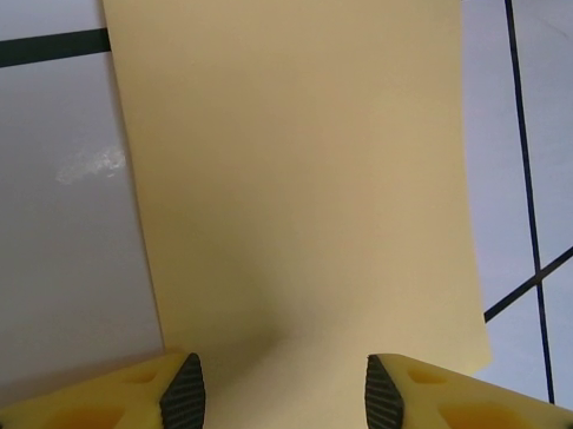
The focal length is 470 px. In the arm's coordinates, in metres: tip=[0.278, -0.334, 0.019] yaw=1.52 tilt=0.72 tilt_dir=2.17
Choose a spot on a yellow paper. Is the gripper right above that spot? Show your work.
Yellow paper: pixel (287, 47)
Going straight down, the gripper lands at: (254, 357)
Offset right in the image ≈ 0.007 m
Offset up in the image ≈ 0.067 m
Image right, in the arm's axes = (cos(yaw), sin(yaw)) = (cos(1.52), sin(1.52)) = (0.051, 0.999)
Image up, in the arm's axes = (-sin(yaw), cos(yaw)) = (-0.999, 0.051)
Move = offset right × image right + offset up × image up = 0.007 × (0.051, 0.999) + 0.067 × (-0.999, 0.051) = (-0.067, 0.010) m
Target = tip + move = (0.278, -0.334) + (-0.067, 0.010) = (0.211, -0.324) m
Length of the move = √((-0.067)² + 0.010²) = 0.068 m
Lined up (within 0.02 m)? 0.068 ≥ 0.02, so no
